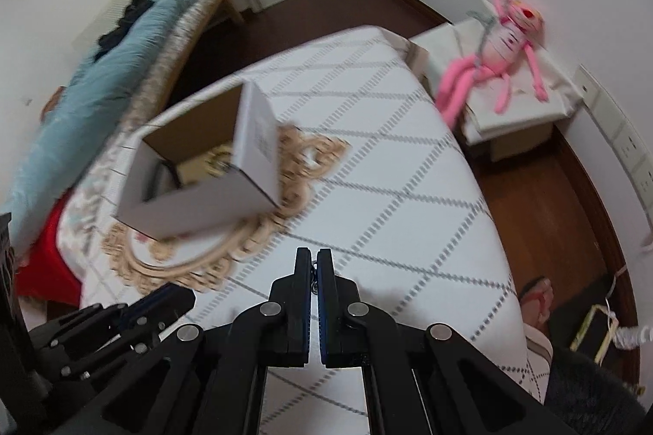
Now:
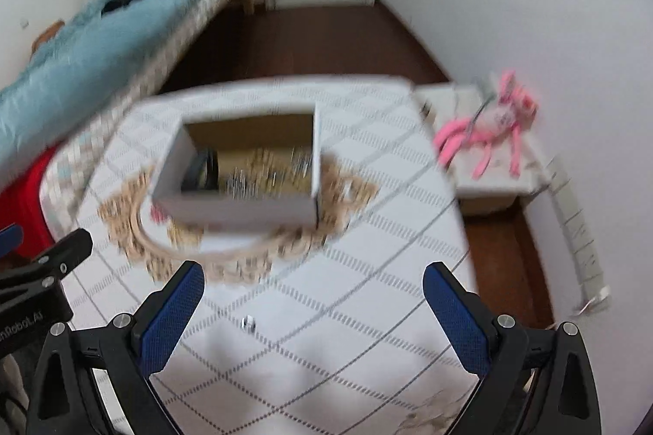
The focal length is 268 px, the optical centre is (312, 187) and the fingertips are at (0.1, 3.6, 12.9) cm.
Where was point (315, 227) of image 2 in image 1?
[275, 209]
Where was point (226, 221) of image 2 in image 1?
[193, 225]
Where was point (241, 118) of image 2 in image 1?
[180, 116]
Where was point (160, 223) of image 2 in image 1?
[145, 243]
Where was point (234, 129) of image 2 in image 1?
[186, 131]
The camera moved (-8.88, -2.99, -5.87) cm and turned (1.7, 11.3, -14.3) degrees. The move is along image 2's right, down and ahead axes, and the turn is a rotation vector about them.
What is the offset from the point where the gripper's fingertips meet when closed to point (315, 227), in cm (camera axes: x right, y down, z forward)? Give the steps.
In image 1: (275, 209)
Lens distortion: small
With the camera's turn undone = (275, 209) rotated by (-1.7, -11.3, 14.3) degrees = (214, 201)
Shift in x = 214 - 315 = -101 px
Pixels from centre = 214 - 312 = -98 px
Depth = (focal length * move right - pixels from centre * move ahead) / shift = (268 * (-8.88) - (-98) * (-5.87)) / (-101) = (-2379.84 - 575.26) / (-101) = -2955.1 / (-101) = 29.3 cm
Right of the camera = (x - centre x) * depth / focal length = (315 - 312) * 29.3 / 268 = 0.3 cm
Down from the camera = (y - centre y) * depth / focal length = (227 - 187) * 29.3 / 268 = 4.4 cm
From the fingertips = (right, down, depth) - fingertips = (0.3, 4.4, 29.3) - (0.1, 3.6, 12.9) = (0.2, 0.8, 16.4) cm
Between the fingers? no
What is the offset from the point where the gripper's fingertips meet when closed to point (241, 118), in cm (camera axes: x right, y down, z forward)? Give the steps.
In image 1: (180, 116)
Lens distortion: too large to triangulate
Depth: about 30.8 cm
Right of the camera: about -8.7 cm
Down from the camera: about -8.4 cm
From the fingertips = (right, down, depth) - fingertips = (-8.7, -8.4, 30.8) - (0.1, 3.6, 12.9) = (-8.8, -12.0, 17.9) cm
Between the fingers? no
